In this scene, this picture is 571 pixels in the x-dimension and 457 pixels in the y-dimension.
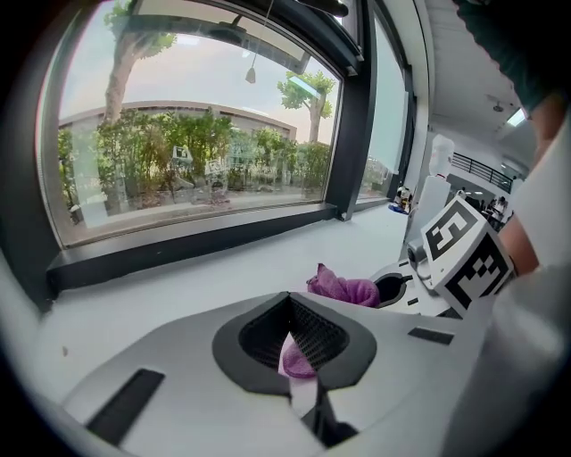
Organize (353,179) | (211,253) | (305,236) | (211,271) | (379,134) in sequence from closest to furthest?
(211,271), (211,253), (305,236), (353,179), (379,134)

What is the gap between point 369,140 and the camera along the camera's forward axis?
1.432 feet

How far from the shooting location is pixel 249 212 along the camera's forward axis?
0.352 meters

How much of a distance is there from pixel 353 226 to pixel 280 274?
40.7 cm

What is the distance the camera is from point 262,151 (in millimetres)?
351

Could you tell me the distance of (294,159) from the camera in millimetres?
431

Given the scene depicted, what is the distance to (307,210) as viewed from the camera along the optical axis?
447 millimetres

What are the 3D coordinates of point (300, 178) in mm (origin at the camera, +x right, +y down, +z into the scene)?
(51, -179, 477)

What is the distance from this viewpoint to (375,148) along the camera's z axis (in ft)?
2.676

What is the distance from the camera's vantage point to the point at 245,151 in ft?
1.056

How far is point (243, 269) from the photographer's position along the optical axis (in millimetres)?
245

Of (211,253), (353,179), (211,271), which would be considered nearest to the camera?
(211,271)

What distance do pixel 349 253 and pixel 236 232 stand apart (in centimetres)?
29.2

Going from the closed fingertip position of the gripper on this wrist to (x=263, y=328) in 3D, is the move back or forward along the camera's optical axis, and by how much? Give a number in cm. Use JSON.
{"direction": "back", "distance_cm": 4.2}

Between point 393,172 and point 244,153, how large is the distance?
6.450 ft

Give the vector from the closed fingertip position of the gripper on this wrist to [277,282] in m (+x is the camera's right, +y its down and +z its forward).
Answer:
(-0.023, 0.047, 0.121)

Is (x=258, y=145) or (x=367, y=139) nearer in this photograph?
(x=258, y=145)

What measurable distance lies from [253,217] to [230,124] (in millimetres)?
240

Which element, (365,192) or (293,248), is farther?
(365,192)

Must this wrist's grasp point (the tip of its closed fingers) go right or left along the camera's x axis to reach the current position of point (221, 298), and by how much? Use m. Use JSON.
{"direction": "left", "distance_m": 0.107}

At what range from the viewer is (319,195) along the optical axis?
0.587 metres

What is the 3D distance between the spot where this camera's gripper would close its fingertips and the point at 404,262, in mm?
159

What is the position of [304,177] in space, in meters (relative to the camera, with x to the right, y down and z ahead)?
(0.069, -0.188, 0.490)

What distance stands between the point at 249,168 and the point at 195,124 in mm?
172

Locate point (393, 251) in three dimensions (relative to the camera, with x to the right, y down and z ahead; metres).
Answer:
(0.356, 0.082, 0.378)

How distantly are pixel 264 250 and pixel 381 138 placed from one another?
1235 mm
